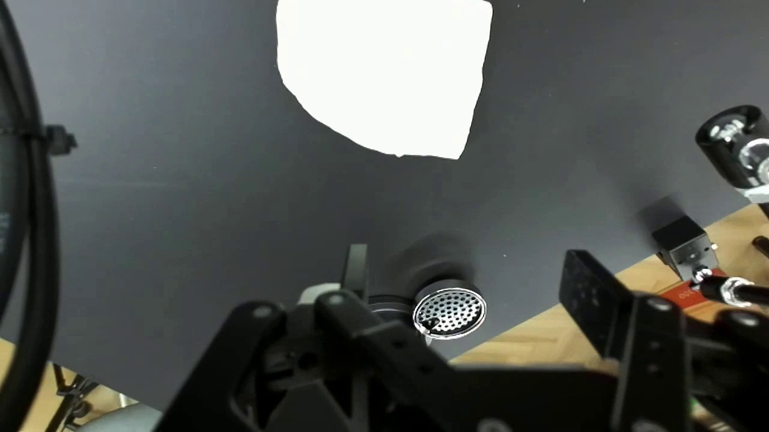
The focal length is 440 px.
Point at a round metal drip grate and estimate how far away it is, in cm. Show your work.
Position in the image: (450, 312)
Edge pixels: (414, 309), (486, 309)
Size in pixels = 486 - 414 = 72 px
Actual size ≈ 9.0 cm
Distance from the camera = focal length · actual size / size in pixels = 440 · 9.0 / 72 = 55.0 cm
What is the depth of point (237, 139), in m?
0.42
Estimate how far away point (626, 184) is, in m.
0.49
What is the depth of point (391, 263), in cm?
52.7
